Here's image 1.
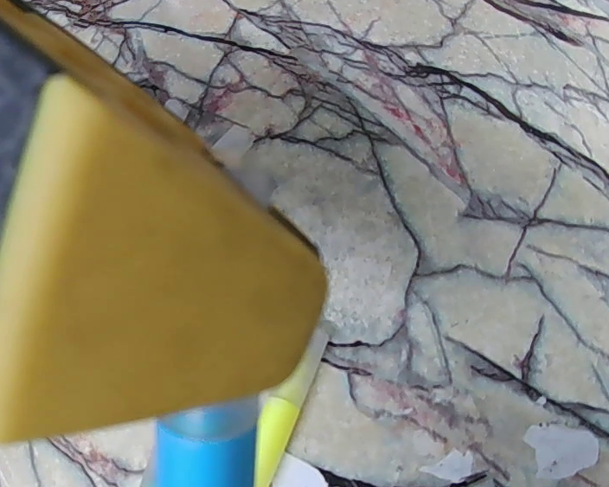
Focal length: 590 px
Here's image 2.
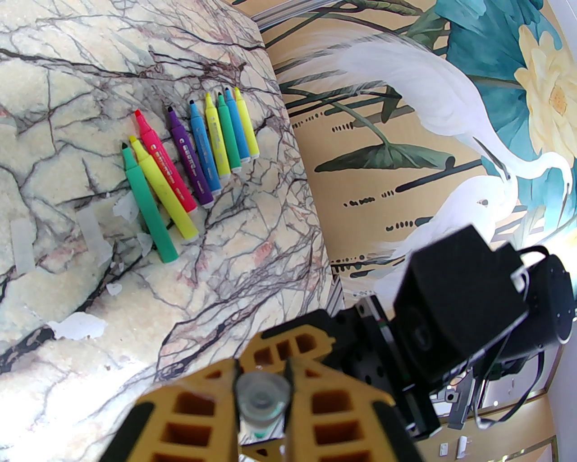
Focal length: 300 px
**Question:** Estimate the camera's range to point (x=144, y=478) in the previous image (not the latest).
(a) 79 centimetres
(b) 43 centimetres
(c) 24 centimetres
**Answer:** c

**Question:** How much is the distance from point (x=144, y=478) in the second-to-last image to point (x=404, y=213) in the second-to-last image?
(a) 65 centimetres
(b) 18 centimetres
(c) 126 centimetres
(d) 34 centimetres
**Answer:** b

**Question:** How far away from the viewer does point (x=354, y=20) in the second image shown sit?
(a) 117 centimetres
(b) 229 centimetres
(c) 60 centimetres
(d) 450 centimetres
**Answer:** c

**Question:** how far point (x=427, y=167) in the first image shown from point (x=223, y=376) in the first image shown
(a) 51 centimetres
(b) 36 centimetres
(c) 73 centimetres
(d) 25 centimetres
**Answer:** d

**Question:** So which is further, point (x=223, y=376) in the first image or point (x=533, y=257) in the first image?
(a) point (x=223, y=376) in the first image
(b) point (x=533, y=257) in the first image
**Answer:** b

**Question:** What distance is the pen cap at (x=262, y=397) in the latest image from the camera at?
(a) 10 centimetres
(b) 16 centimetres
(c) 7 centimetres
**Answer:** c

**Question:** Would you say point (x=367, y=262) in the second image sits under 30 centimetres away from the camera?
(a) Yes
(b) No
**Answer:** b

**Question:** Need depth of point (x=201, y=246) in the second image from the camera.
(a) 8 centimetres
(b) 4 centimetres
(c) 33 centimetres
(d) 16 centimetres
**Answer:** c

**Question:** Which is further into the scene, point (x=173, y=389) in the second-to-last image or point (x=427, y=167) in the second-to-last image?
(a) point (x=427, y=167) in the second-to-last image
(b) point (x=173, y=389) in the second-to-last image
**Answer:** a

